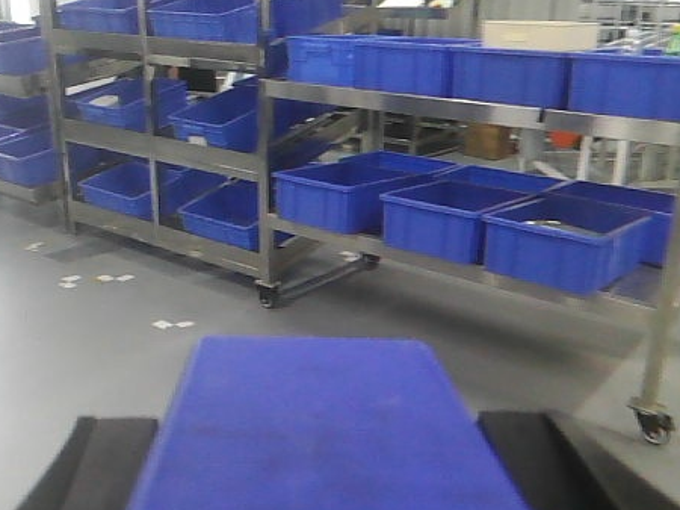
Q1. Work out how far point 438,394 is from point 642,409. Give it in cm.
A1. around 189.5 centimetres

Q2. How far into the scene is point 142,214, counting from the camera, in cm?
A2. around 306.3 centimetres

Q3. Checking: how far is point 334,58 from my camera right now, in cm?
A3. around 224.2 centimetres

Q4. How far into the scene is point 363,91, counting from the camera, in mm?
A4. around 2168 millimetres

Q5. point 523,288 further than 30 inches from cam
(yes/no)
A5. yes

